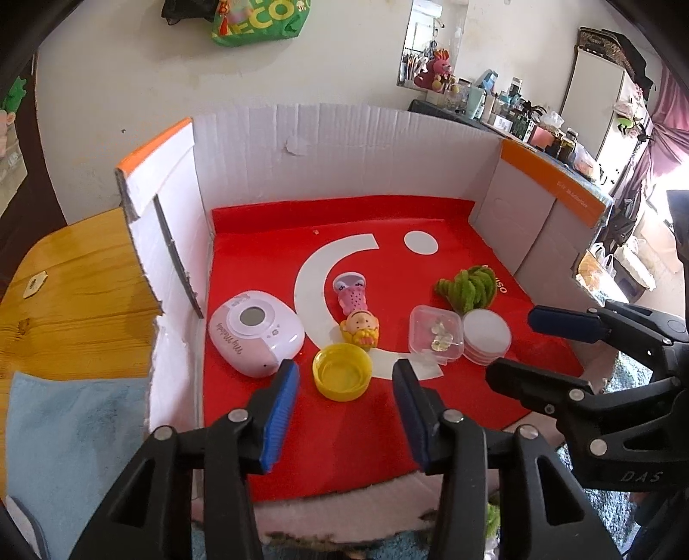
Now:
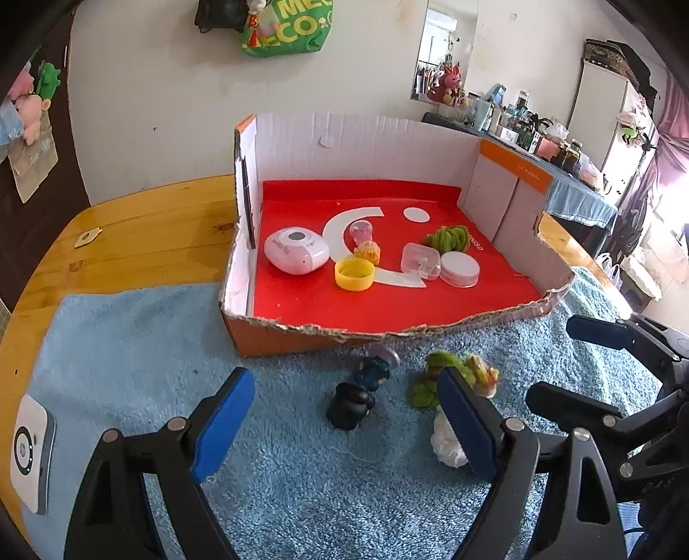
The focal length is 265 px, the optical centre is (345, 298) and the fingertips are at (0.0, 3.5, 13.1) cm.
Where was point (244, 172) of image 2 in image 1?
[163, 222]
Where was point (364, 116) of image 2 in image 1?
[349, 109]
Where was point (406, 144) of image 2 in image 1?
[408, 147]
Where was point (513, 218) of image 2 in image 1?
[545, 249]
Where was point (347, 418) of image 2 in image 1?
out of view
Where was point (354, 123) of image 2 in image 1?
[334, 120]
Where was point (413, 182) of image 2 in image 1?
[415, 196]
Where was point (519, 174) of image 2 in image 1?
[558, 194]
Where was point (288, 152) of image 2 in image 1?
[243, 165]
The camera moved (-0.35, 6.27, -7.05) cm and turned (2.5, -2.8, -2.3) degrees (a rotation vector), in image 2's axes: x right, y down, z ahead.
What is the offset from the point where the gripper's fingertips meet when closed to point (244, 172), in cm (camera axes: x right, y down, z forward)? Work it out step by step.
Match in image 1: (163, 222)
Lens distortion: too large to triangulate
Depth ≈ 18.0 cm
Right of the camera ≈ -7.9 cm
Down from the camera ≈ -9.9 cm
From the fingertips = (right, down, depth) - fingertips = (-7.9, -9.9, 18.0) - (0.0, 3.5, 13.1) = (-7.9, -13.4, 4.9) cm
If I closed now, would that point be between the fingertips? no
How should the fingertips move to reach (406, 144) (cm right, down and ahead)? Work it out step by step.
Match in image 1: (408, 147)
Lens distortion: too large to triangulate
Depth ≈ 26.7 cm
Right of the camera ≈ 7.2 cm
Down from the camera ≈ -18.0 cm
From the fingertips = (right, down, depth) - fingertips = (7.2, -18.0, 26.7) - (0.0, 3.5, 13.1) = (7.2, -21.5, 13.6) cm
If I closed now, would that point be between the fingertips? no
